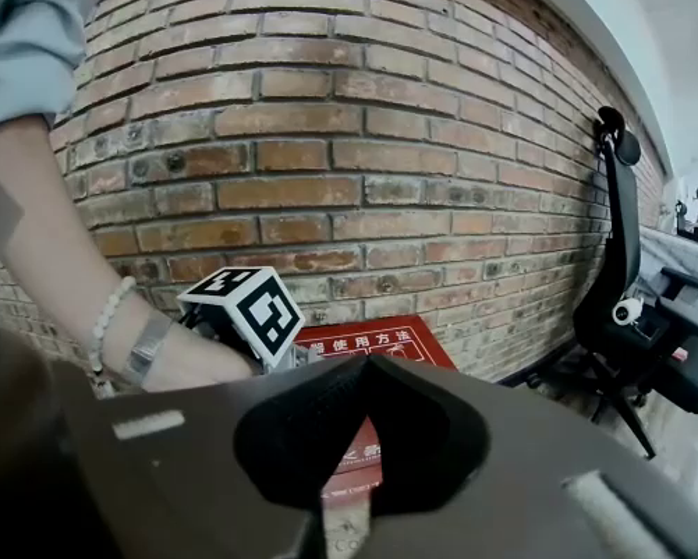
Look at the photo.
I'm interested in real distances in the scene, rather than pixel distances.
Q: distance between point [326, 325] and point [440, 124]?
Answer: approximately 45.8 cm
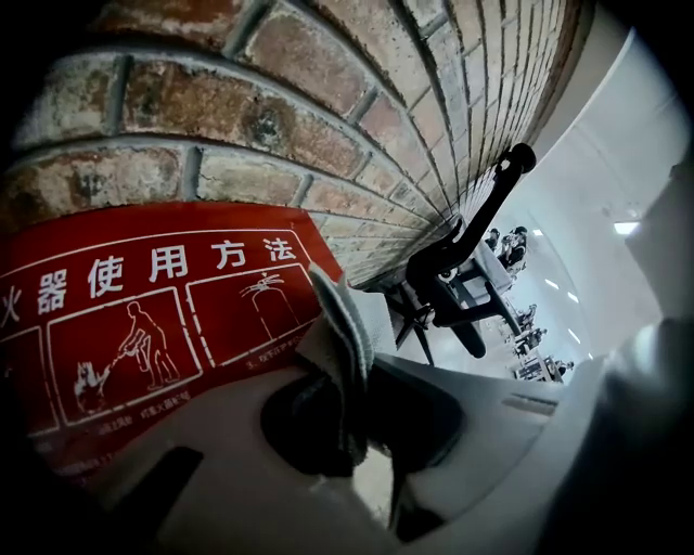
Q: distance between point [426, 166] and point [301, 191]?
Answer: approximately 27.0 cm
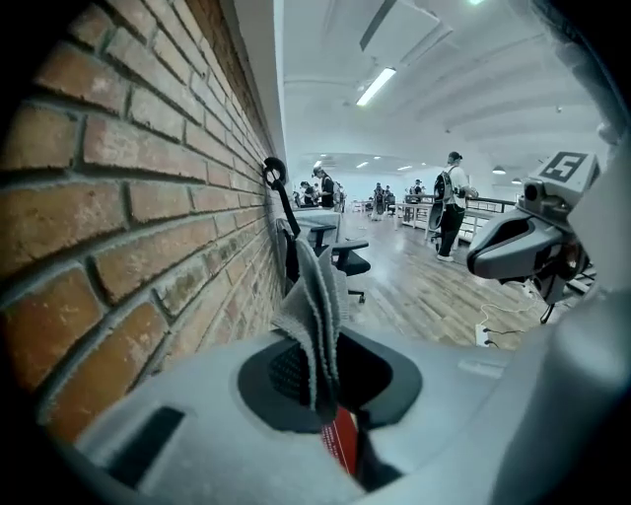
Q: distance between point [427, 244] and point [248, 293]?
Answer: approximately 330.0 cm
